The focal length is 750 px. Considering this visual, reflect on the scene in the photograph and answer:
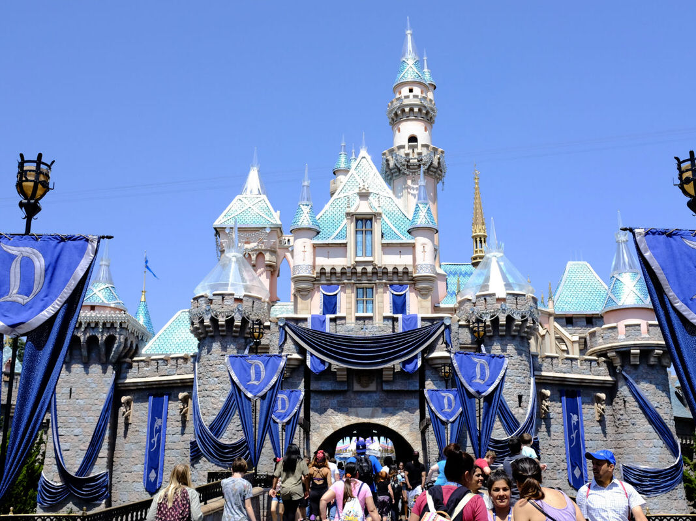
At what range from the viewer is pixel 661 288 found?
34.3ft

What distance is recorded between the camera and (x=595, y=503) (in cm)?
673

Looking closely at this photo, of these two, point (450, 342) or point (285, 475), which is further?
point (450, 342)

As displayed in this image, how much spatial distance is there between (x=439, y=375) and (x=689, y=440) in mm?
12015

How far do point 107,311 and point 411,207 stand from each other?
19.6 meters

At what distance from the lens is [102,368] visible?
26267mm

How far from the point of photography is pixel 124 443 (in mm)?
25187

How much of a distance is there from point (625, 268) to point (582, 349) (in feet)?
41.7

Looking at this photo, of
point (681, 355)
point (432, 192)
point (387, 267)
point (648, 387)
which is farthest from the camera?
point (432, 192)

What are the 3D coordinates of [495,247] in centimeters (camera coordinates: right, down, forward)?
(512, -44, 2589)

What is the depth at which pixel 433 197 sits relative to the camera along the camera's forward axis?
41.0 metres

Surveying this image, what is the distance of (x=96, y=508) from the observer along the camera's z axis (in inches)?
961

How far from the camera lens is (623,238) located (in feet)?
90.4

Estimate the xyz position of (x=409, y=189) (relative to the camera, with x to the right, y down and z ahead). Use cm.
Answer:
(344, -397, 4145)

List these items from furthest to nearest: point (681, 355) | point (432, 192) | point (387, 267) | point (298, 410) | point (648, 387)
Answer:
1. point (432, 192)
2. point (387, 267)
3. point (648, 387)
4. point (298, 410)
5. point (681, 355)

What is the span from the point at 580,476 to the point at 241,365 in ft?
38.7

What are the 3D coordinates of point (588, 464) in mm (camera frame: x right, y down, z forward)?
(7731, 6547, 23878)

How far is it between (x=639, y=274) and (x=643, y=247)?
17227 millimetres

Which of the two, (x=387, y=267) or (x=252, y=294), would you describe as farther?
(x=387, y=267)

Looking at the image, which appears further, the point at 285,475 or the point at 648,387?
the point at 648,387

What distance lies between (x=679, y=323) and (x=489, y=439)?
1112 centimetres

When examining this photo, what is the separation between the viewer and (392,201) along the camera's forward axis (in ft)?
109

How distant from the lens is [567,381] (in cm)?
2467
